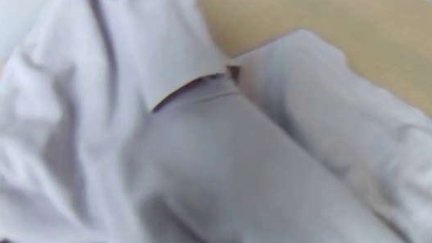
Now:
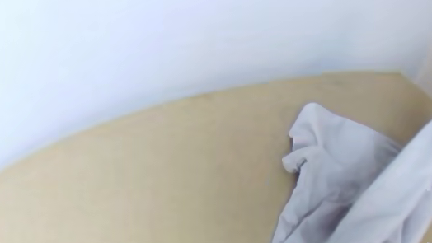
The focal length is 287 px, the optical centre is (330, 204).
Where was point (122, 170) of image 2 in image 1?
out of view
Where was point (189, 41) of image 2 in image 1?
out of view
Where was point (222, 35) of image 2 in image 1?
out of view
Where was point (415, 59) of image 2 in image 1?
out of view
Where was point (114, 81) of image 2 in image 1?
out of view
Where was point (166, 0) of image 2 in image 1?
out of view
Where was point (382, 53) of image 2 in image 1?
out of view
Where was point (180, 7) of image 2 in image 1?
out of view
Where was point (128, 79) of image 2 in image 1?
out of view
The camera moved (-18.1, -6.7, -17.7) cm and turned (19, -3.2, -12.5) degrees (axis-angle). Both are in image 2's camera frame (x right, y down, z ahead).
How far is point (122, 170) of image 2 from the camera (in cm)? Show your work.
Same point in image 1: out of view, so can't triangulate
Depth by eye ≈ 30.4 cm
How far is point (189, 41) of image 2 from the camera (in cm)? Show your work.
Same point in image 1: out of view, so can't triangulate
Depth by eye ≈ 36.7 cm
